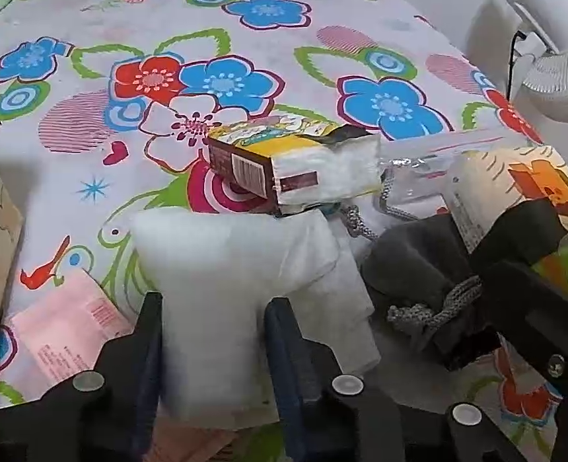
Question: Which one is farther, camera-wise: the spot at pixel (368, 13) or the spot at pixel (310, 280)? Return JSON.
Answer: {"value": "spot at pixel (368, 13)"}

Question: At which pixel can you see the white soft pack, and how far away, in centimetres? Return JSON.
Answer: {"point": [210, 289], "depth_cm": 11.3}

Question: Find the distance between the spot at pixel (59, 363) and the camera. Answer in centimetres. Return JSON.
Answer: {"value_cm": 12.6}

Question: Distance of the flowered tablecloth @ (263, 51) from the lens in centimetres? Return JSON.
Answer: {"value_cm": 29.0}

